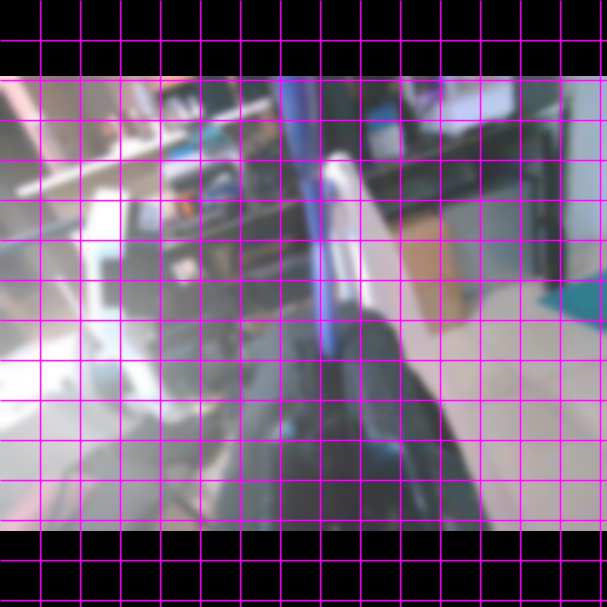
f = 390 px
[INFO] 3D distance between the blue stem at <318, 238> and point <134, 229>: 4.5 inches
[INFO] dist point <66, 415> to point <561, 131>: 53.8 inches
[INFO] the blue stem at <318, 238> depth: 3.2 inches
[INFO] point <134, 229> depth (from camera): 6.5 inches
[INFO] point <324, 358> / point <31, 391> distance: 7.3 inches
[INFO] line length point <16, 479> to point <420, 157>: 44.5 inches
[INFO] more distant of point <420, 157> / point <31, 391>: point <420, 157>
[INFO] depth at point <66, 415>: 7.8 inches
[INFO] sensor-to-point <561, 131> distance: 43.7 inches
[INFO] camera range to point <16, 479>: 7.6 inches
